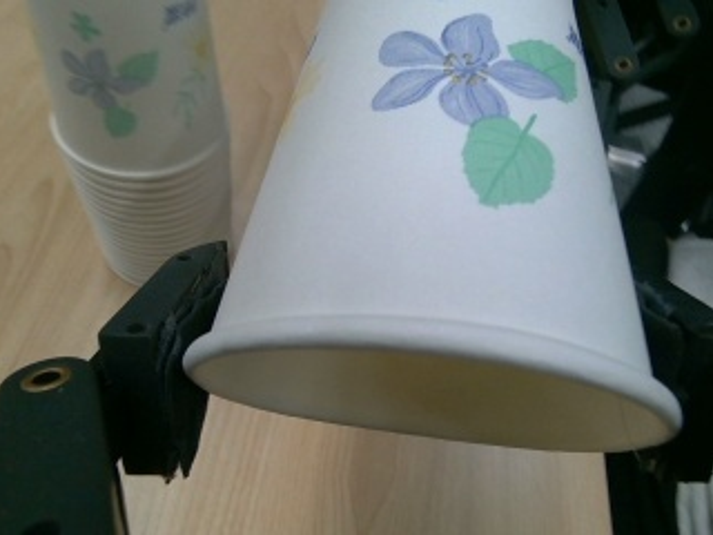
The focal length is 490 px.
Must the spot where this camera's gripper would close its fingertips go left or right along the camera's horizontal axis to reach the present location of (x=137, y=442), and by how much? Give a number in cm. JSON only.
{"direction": "left", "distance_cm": 4.2}

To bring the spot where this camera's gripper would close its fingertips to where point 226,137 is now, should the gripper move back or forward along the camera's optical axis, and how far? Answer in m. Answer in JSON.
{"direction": "forward", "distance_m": 0.099}

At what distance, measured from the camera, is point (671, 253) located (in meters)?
0.360

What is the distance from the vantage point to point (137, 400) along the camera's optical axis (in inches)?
2.84

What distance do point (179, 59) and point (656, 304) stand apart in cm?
15.8

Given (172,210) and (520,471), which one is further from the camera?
(520,471)

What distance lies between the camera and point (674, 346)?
0.250 ft

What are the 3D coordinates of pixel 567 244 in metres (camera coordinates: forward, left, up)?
(0.063, -0.027, 0.003)

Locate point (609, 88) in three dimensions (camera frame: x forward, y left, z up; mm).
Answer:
(169, -88, 62)

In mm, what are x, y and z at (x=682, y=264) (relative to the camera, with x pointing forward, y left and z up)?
(345, -231, 2)

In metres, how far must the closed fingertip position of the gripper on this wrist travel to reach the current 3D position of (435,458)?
0.164

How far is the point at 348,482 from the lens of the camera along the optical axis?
9.14 inches

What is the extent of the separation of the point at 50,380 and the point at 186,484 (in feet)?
0.573

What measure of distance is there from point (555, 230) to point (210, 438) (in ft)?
0.694

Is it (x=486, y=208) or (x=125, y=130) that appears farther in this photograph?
(x=125, y=130)

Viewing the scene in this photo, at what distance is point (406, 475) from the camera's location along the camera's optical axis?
0.239m

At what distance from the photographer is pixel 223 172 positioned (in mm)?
225

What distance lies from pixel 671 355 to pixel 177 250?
21.5cm

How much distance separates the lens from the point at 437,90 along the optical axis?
7.0 centimetres

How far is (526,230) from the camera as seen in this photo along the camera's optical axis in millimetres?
62

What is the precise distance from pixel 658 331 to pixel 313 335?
0.059 meters

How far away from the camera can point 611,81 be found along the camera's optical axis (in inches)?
6.64

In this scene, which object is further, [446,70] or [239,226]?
[239,226]

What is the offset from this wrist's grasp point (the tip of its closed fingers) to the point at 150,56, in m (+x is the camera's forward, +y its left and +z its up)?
(0.042, 0.074, 0.076)

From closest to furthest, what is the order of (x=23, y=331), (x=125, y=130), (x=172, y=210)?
1. (x=125, y=130)
2. (x=172, y=210)
3. (x=23, y=331)

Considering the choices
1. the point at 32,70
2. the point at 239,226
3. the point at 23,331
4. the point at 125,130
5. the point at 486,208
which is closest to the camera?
the point at 486,208
